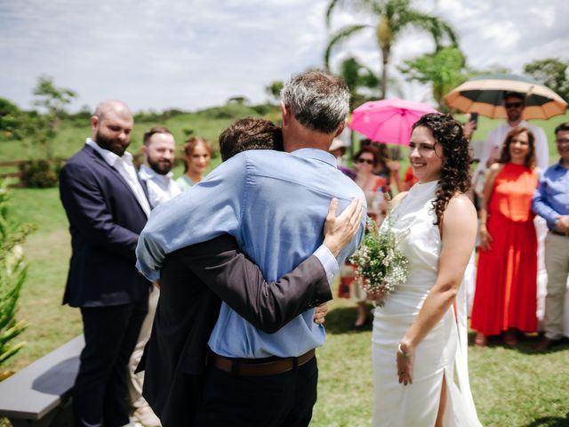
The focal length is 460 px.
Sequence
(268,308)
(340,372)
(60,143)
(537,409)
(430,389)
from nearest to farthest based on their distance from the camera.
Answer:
(268,308), (430,389), (537,409), (340,372), (60,143)

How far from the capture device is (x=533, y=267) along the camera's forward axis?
18.1ft

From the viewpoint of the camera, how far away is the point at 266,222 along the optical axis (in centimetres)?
166

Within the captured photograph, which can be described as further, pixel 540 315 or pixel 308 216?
pixel 540 315

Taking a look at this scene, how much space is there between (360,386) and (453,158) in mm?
2741

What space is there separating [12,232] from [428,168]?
10.4ft

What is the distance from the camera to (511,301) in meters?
5.53

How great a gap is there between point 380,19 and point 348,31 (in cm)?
125

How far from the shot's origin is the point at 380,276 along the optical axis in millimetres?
2934

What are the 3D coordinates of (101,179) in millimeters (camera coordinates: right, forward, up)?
(-1380, 3465, 258)

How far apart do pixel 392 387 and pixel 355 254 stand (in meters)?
0.88

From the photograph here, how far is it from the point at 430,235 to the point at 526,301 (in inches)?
138

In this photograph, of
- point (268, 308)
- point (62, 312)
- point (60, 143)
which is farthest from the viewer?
point (60, 143)

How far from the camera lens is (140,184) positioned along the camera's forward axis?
4.01 metres

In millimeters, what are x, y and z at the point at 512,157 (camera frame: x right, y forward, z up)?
(2652, 5336, 646)

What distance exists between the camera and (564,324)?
5.42 metres

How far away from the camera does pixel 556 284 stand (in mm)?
5430

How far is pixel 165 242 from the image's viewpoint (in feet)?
5.25

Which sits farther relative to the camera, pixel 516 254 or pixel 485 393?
pixel 516 254

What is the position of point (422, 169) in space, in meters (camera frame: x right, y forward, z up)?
(0.89, 2.96, 0.28)

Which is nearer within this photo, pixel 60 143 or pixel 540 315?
pixel 540 315

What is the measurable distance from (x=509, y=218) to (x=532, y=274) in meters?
0.76

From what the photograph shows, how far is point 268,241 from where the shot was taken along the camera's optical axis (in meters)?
1.69
